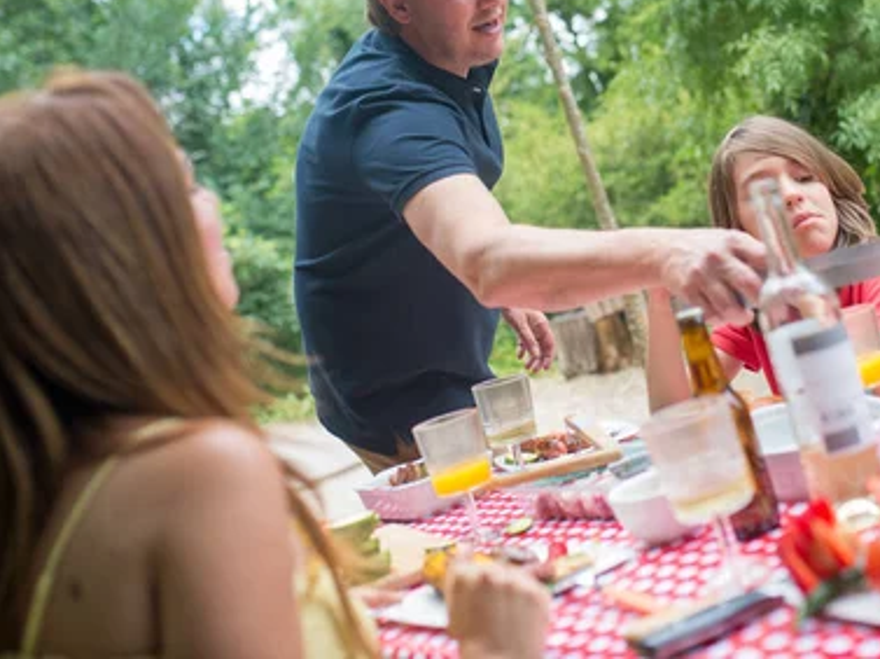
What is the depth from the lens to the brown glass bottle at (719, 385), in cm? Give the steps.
Edges: (693, 308), (761, 535)
True size parallel to the image plane ≈ 29.3 cm
Apparent size = √((761 − 693)² + (535 − 308)²) = 237 px
Focal length ≈ 1190 px
Distance from the camera = focal length × true size ÷ apparent size = 1190 × 29.3 ÷ 237 = 147.1 cm
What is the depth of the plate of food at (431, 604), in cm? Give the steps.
Edges: (380, 621), (636, 553)
True size parallel to the image plane ≈ 35.2 cm
Apparent size = √((636 − 380)² + (621 − 553)²) = 265 px
Distance from the camera = focal length × true size ÷ apparent size = 1190 × 35.2 ÷ 265 = 158.1 cm
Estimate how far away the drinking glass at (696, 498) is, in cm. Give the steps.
Edges: (679, 403), (745, 588)
True size parallel to the image plane ≈ 21.4 cm
Apparent size = √((745 − 679)² + (588 − 403)²) = 196 px
Distance from the camera = focal length × true size ÷ apparent size = 1190 × 21.4 ÷ 196 = 129.9 cm
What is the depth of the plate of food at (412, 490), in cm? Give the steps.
Edges: (356, 489), (455, 501)
True size parallel to the image plane ≈ 18.4 cm
Apparent size = √((455 − 356)² + (501 − 489)²) = 100 px
Distance from the camera = focal length × true size ÷ apparent size = 1190 × 18.4 ÷ 100 = 219.0 cm
